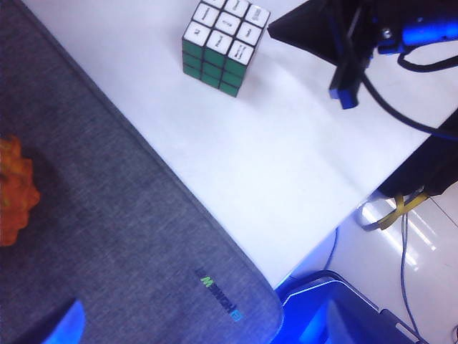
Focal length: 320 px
What's the approach-axis offset to the cube from the fingertips in centimeters? Answer: 22.3 cm.
Robot, how far up or down in your own frame do you need to shift to line up with the cube in centimeters? Answer: Up: 5.2 cm.
